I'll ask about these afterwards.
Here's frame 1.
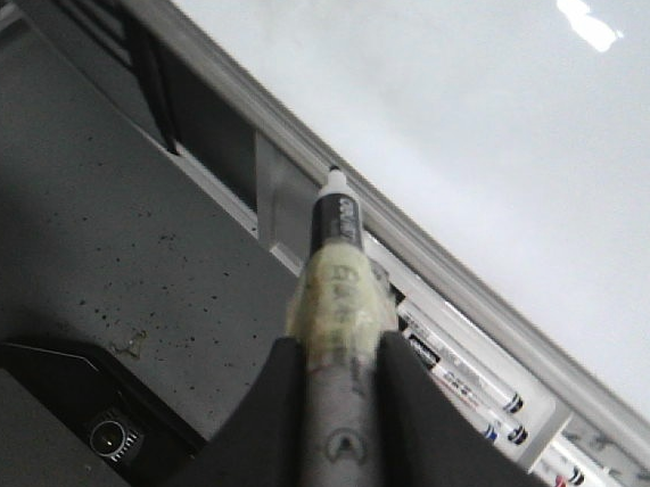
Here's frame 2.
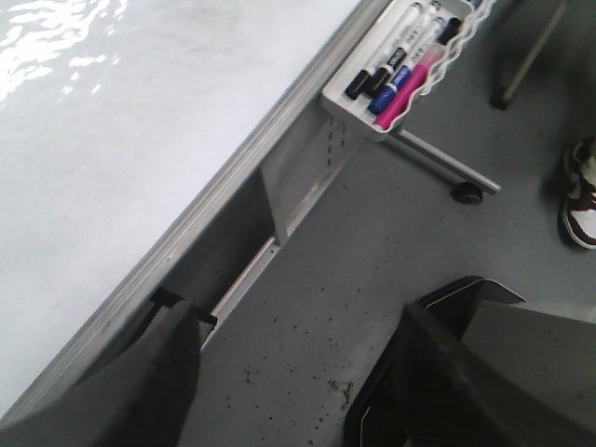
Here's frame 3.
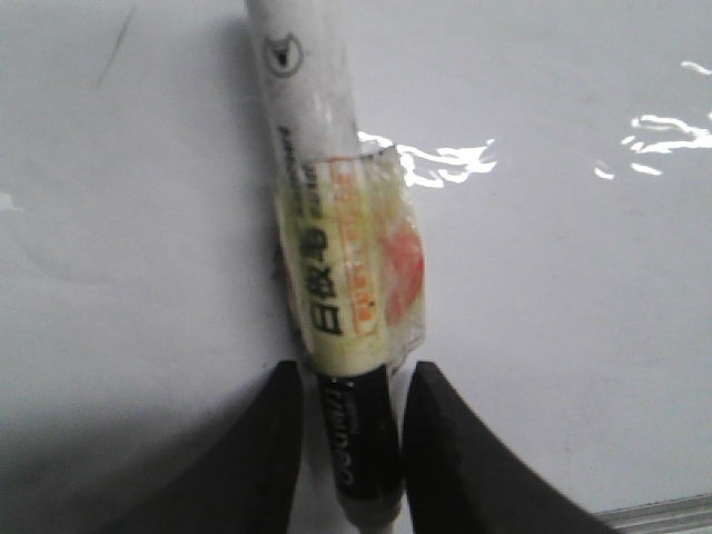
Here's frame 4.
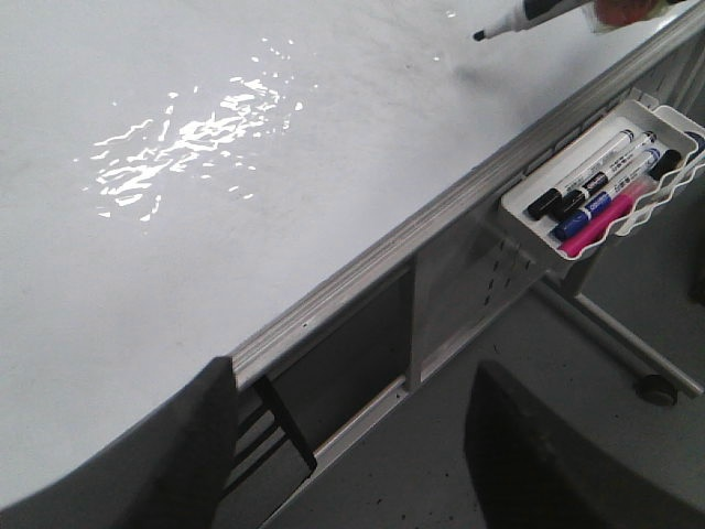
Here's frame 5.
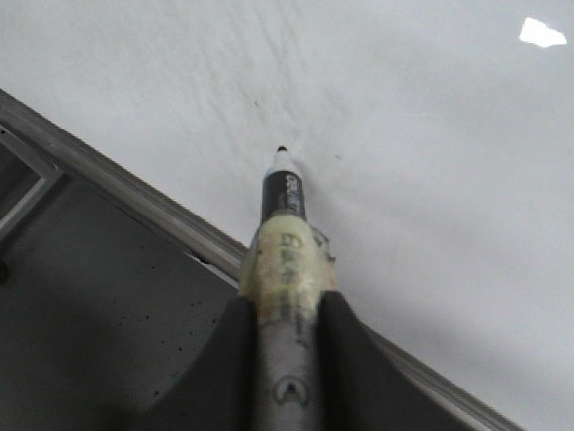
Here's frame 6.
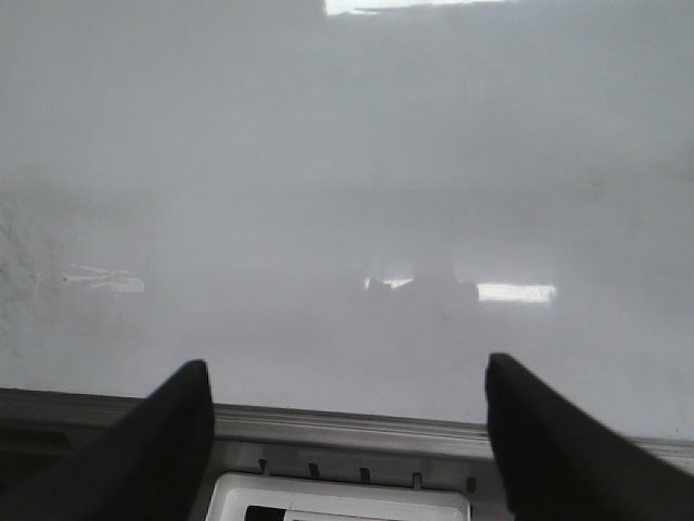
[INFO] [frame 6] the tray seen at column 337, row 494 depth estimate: 16.3 inches.
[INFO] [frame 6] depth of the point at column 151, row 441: 3.1 inches.
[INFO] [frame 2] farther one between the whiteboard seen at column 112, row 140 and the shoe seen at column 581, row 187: The shoe.
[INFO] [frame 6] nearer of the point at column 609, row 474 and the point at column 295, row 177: The point at column 609, row 474.
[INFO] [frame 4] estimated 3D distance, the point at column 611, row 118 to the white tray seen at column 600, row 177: 3.2 inches.
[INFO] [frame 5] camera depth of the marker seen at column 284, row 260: 4.6 inches.
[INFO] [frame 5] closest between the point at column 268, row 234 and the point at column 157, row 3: The point at column 268, row 234.
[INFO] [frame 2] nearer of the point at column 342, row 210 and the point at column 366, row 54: The point at column 366, row 54.
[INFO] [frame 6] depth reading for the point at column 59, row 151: 12.7 inches.
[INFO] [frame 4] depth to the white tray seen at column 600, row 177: 20.0 inches.
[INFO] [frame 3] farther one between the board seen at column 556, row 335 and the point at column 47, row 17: The board seen at column 556, row 335.
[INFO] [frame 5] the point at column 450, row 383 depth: 8.5 inches.
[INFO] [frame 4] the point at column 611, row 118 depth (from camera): 21.6 inches.
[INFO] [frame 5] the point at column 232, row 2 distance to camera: 7.9 inches.
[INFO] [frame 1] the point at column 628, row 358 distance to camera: 9.4 inches.
